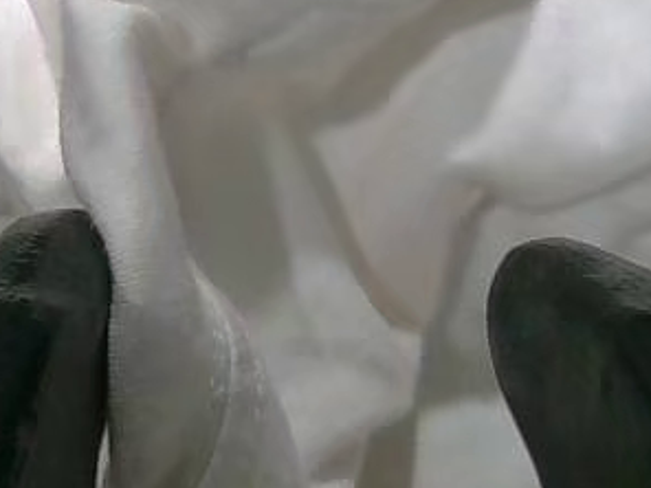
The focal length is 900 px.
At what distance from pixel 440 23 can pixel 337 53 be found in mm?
21

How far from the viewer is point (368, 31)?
4.69 inches

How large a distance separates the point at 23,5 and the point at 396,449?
0.089 metres

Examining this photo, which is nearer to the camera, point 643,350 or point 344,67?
point 643,350

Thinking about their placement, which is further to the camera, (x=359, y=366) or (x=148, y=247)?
(x=359, y=366)

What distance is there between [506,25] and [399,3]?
0.023 metres

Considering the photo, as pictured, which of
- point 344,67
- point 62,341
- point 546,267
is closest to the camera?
point 62,341

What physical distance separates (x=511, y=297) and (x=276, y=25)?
4.1cm

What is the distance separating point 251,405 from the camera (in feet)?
0.319

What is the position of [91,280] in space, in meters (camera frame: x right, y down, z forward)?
(-0.021, 0.003, 0.079)

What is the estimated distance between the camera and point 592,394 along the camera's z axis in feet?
0.261

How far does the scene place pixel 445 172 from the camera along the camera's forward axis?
131 millimetres

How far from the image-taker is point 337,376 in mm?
128

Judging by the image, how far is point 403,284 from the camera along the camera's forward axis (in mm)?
134

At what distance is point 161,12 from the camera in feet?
0.306

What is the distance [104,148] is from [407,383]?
6.6cm

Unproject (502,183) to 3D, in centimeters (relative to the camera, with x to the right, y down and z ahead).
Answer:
(2.6, -0.9, 13.4)

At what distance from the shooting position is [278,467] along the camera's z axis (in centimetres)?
10.6

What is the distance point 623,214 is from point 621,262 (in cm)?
5.3

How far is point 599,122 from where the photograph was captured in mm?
133

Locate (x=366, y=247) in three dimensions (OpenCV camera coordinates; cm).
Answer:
(0.6, 0.0, 13.1)

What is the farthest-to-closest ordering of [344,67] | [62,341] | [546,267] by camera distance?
[344,67]
[546,267]
[62,341]

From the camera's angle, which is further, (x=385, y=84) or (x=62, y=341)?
(x=385, y=84)
